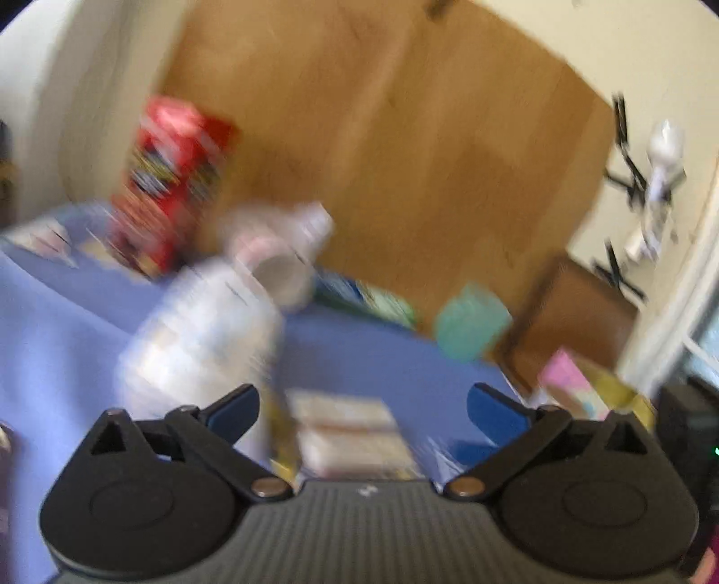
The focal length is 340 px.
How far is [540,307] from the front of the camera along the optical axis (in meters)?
0.516

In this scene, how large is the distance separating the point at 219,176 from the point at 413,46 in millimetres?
321

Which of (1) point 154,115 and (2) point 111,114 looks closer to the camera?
(1) point 154,115

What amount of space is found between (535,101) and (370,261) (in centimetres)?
37.2

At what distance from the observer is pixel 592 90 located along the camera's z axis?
38.2 centimetres

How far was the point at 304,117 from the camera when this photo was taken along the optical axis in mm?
405

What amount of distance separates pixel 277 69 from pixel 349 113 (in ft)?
0.412

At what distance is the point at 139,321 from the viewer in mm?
233

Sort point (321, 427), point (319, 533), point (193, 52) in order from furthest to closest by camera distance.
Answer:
point (193, 52)
point (321, 427)
point (319, 533)

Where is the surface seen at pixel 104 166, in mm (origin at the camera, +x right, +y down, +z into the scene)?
(-440, -237, 391)

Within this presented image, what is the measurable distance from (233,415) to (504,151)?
1.625ft

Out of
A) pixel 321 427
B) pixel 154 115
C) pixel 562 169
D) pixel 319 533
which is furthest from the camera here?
pixel 562 169

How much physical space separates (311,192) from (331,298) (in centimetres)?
15.8

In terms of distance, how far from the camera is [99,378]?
16.2 centimetres

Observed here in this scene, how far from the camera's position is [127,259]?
0.964ft

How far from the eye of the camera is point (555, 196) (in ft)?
1.516

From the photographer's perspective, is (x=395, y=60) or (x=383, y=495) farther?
(x=395, y=60)

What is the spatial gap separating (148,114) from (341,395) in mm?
340

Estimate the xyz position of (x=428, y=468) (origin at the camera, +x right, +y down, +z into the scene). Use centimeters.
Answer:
(4.6, 12.2, 23.4)

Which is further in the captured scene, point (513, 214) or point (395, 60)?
point (513, 214)

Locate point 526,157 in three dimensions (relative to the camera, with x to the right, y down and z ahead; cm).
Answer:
(24.4, -23.4, 43.6)

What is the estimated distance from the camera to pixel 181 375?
13.7 centimetres

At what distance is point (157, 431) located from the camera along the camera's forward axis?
0.077 m
